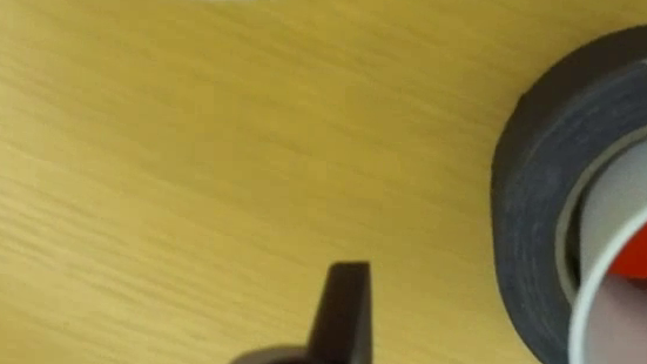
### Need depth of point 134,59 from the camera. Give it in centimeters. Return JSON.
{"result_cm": 31.0}

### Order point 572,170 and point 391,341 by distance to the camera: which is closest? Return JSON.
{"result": "point 572,170"}

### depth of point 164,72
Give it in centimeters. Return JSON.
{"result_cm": 31.0}

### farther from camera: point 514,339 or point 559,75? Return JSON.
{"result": "point 514,339"}

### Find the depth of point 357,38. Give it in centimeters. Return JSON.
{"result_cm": 29.4}

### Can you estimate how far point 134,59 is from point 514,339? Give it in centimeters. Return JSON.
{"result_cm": 17.3}

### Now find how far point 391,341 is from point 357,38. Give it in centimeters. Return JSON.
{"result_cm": 11.8}

